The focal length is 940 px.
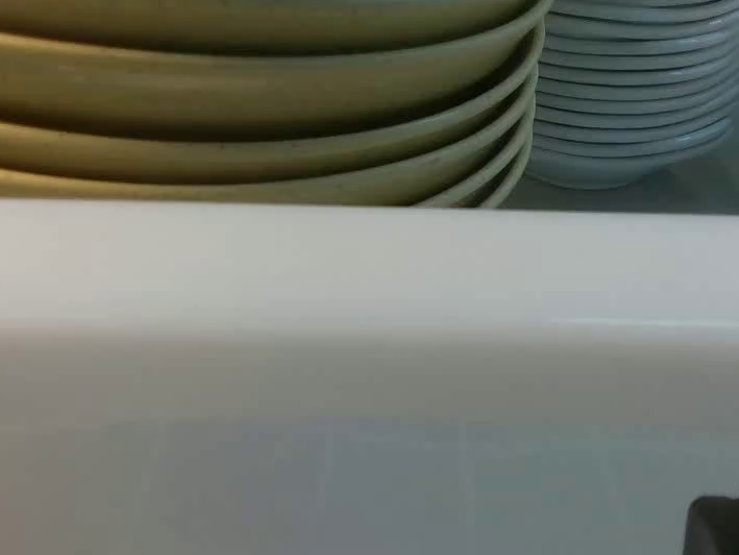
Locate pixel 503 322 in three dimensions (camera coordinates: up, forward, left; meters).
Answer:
(-0.005, 0.111, -0.016)

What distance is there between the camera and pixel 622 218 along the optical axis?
0.423ft

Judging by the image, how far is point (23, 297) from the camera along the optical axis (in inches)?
4.47

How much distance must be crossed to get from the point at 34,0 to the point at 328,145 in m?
0.059

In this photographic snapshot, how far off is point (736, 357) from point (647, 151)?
26.9cm

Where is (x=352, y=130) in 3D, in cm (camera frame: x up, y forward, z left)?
(3.1, 20.1, 0.3)

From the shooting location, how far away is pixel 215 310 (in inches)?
4.42

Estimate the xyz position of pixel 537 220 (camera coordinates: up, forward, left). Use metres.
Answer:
(0.008, 0.128, -0.023)

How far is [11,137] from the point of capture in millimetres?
180

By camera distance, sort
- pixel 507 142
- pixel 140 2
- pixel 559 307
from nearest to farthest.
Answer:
pixel 559 307 < pixel 140 2 < pixel 507 142

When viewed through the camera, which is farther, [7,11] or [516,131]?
[516,131]

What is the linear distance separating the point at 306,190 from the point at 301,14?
0.037 m

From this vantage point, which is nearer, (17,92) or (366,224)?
(366,224)

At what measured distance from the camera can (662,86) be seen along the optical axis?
35.7 cm

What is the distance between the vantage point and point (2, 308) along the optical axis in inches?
4.44

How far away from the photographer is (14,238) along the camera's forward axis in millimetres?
123

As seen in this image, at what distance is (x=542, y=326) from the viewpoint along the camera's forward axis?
4.37 inches

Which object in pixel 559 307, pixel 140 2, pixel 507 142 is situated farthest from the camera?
pixel 507 142

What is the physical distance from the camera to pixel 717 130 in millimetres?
381

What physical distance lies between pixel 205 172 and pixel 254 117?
0.048 ft

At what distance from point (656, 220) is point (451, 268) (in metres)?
0.032

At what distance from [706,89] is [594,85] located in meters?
0.047

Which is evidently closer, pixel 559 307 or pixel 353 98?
pixel 559 307
